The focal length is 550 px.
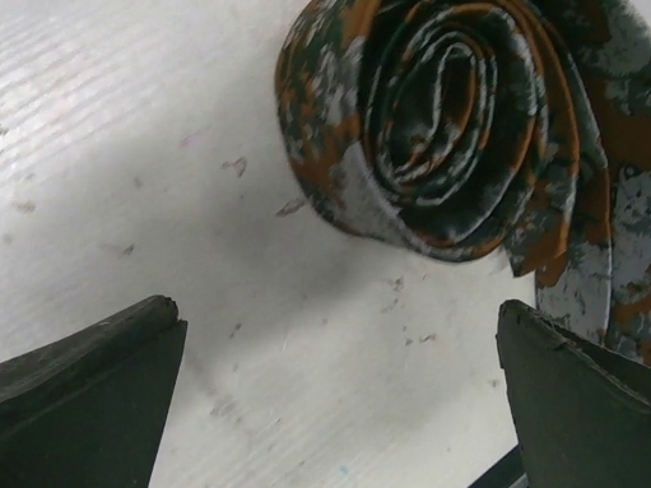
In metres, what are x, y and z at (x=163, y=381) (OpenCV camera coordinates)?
(-0.040, 0.034, 0.138)

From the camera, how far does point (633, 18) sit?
0.509 ft

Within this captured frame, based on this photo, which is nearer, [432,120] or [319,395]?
[432,120]

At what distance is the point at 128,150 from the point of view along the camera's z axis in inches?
7.00

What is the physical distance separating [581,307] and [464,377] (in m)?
0.058

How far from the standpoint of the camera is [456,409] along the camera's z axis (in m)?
0.241

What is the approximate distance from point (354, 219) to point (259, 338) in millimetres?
60

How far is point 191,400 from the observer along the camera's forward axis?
0.651ft

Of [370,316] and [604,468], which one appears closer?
[604,468]

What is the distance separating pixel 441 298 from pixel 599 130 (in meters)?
0.089

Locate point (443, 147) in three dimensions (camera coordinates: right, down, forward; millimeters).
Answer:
(39, -31, 177)

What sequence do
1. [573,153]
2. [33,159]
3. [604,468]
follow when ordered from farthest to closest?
[573,153]
[33,159]
[604,468]

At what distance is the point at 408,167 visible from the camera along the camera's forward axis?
174 mm

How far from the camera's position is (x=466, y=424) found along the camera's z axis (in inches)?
9.63

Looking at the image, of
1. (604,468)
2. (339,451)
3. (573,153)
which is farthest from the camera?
(339,451)

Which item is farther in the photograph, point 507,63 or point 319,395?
point 319,395

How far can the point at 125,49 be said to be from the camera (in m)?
0.173

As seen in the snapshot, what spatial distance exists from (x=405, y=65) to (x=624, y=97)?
0.257ft

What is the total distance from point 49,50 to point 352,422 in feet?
0.554

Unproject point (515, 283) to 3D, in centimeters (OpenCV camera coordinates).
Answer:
(8.4, 1.8, 24.0)

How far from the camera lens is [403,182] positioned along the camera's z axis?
172 mm

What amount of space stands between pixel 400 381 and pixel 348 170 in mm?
113

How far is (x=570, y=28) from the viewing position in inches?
6.92
